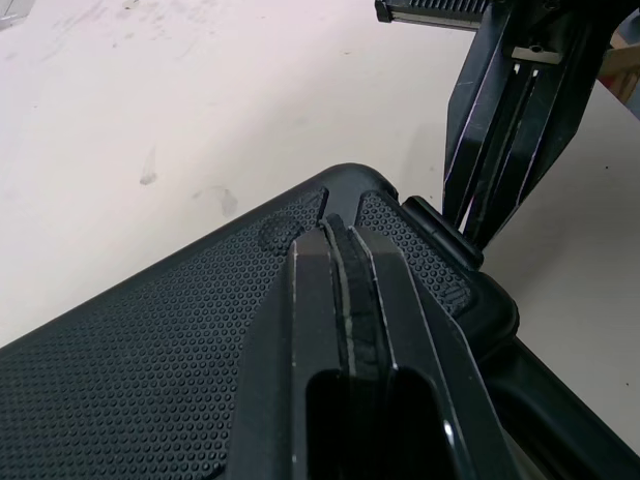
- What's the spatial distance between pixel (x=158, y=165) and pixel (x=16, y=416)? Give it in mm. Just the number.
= 147
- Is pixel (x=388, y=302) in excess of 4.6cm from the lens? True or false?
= True.
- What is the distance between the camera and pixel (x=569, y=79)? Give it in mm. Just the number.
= 118
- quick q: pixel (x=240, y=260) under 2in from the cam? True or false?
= False.
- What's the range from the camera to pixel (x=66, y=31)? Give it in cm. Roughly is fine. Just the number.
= 33
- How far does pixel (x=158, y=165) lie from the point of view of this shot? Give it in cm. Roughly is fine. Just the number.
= 22
